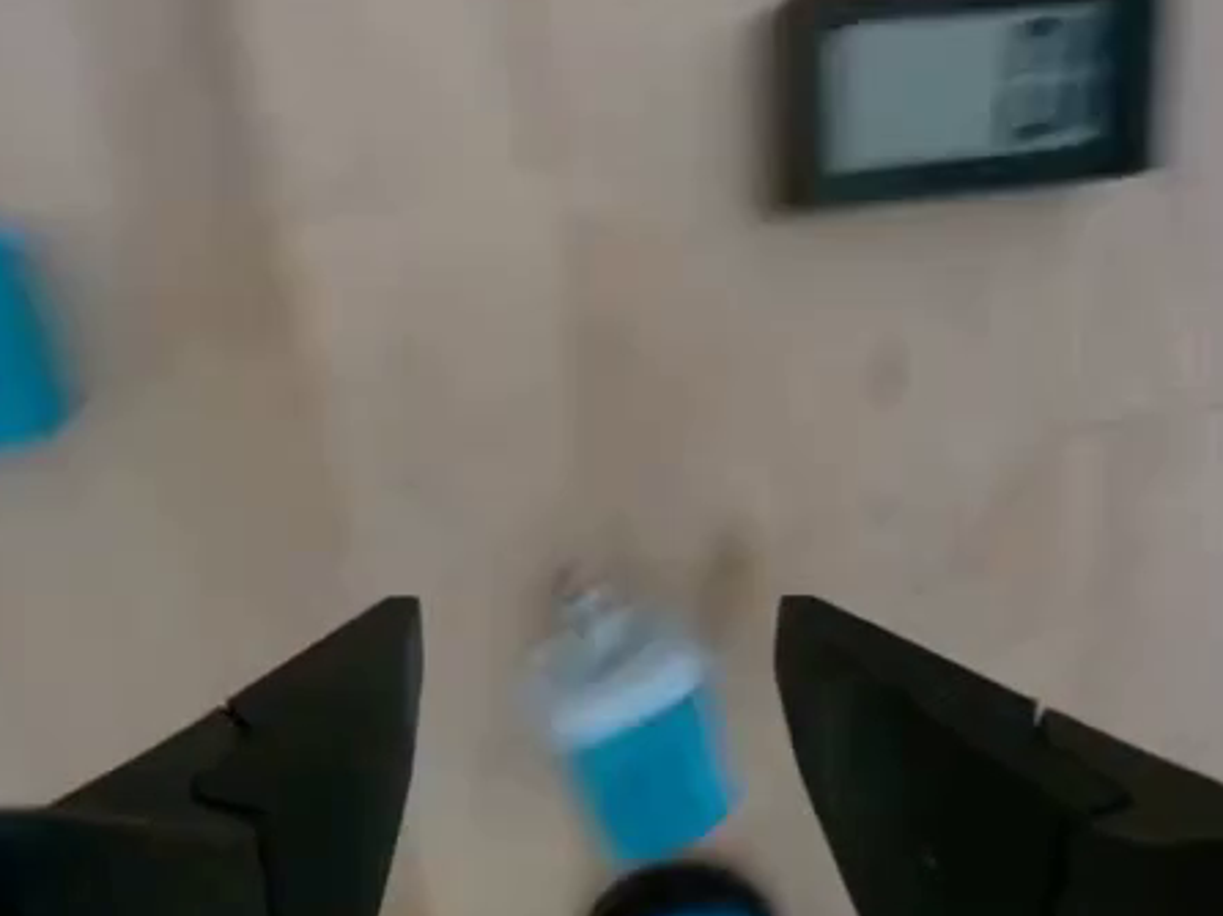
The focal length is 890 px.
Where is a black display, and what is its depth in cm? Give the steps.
Pixel: (961, 94)
Edge pixels: (775, 101), (1153, 85)
Size in pixels = √((1153 - 775)² + (101 - 85)²) = 378 px
Actual size ≈ 6.2 cm
Distance from the camera = focal length × actual size / size in pixels = 890 × 6.2 / 378 = 14.6 cm
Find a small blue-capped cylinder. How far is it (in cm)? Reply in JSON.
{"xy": [632, 736], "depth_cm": 15.1}
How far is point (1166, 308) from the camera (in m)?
0.170
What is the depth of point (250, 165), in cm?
14.7
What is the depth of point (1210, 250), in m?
0.168
